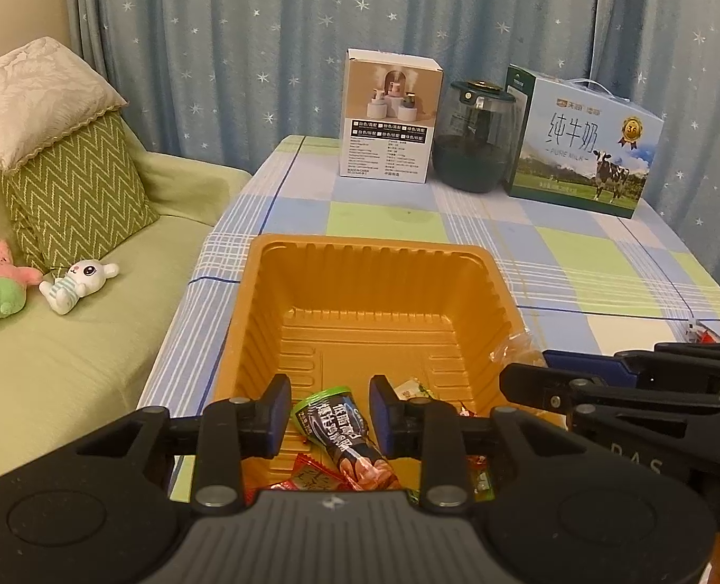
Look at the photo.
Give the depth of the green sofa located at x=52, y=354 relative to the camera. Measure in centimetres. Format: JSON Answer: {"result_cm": 63.7}
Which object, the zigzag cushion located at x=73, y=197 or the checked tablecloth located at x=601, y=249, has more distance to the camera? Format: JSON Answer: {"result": "zigzag cushion"}
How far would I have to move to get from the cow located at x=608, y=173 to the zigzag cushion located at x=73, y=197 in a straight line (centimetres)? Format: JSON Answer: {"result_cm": 117.4}
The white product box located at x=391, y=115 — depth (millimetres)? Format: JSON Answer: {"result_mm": 526}
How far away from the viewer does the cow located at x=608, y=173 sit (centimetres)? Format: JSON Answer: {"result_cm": 56.1}
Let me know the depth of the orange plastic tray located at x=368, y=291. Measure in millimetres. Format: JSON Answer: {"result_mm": 360}
